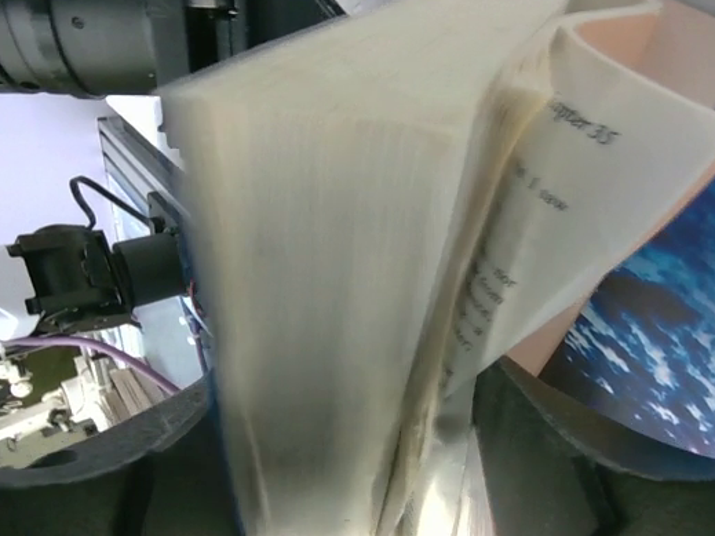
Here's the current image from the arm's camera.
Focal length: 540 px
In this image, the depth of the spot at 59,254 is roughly 44.1 cm.
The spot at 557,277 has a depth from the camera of 10.5 cm.
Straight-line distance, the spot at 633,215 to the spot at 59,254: 45.0 cm.
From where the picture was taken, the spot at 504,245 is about 10.8 cm away.
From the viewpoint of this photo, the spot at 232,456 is 10.0 cm away.
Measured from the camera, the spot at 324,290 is 7.9 cm away.
